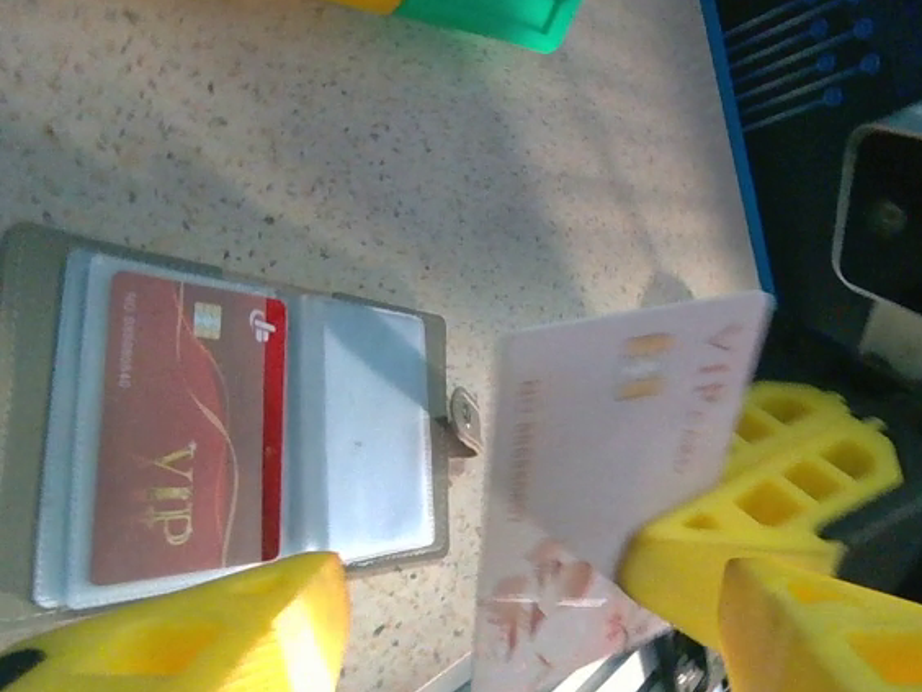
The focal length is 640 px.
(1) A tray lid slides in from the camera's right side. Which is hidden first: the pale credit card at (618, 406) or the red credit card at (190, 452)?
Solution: the pale credit card
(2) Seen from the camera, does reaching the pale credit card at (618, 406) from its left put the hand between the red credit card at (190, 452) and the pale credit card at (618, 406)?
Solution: yes
